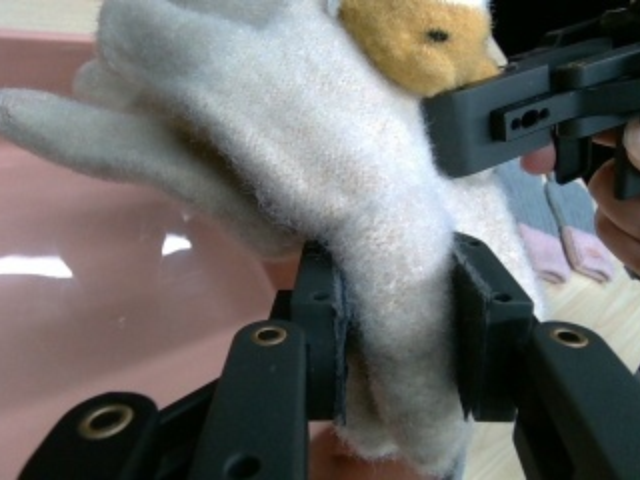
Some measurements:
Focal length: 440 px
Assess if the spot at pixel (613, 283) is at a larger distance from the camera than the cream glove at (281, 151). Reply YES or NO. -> YES
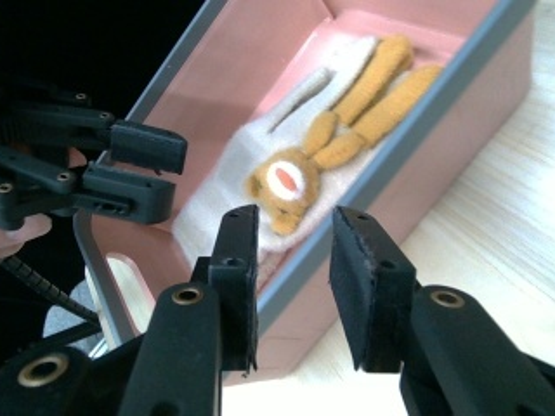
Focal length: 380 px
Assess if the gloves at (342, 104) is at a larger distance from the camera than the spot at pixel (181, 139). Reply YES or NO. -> YES
